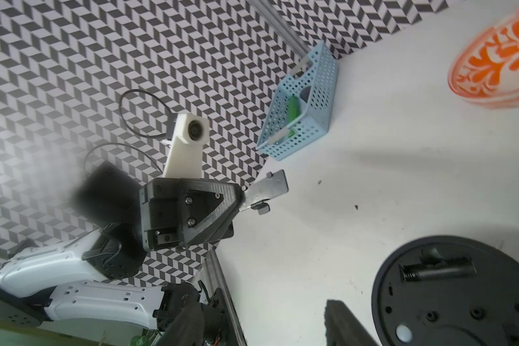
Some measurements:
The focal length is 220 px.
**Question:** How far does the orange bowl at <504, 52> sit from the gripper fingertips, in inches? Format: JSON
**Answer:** {"answer_in": 13.9}

